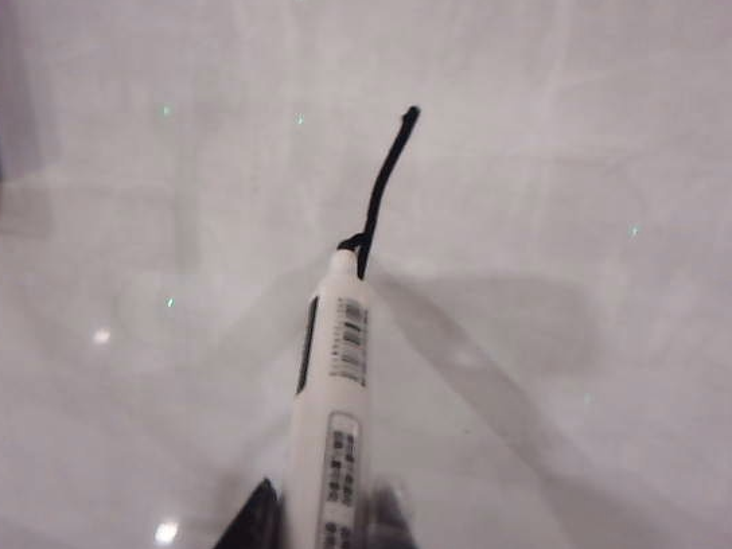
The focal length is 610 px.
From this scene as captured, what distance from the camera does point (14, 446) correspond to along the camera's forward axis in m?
0.236

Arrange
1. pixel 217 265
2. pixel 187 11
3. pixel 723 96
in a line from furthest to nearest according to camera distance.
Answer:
1. pixel 217 265
2. pixel 187 11
3. pixel 723 96

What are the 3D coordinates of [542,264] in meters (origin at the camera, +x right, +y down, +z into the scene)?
(0.044, -0.003, 0.151)

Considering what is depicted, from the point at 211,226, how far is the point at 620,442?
0.126m

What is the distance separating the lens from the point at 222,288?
0.181 metres

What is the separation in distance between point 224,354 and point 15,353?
0.267 ft

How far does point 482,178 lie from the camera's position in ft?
0.482

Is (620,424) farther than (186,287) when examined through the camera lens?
No

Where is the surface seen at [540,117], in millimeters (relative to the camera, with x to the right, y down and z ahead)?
(40, -36, 138)

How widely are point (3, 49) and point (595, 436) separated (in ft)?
0.632

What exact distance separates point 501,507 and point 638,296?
78mm

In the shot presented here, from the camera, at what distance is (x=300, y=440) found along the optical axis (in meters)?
0.105

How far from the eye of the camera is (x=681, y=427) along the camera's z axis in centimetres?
15.7

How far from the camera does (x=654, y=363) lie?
15.3 cm

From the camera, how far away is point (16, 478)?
0.243 meters

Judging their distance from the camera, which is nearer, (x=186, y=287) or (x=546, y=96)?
(x=546, y=96)

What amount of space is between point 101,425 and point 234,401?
0.056 m

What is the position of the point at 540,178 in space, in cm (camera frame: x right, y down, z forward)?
(4.1, -2.3, 14.3)

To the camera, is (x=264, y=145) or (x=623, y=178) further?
(x=264, y=145)

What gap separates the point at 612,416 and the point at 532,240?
53mm

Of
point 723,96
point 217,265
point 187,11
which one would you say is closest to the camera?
point 723,96

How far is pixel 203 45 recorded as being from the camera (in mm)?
153

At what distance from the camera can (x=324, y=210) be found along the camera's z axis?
6.37 inches
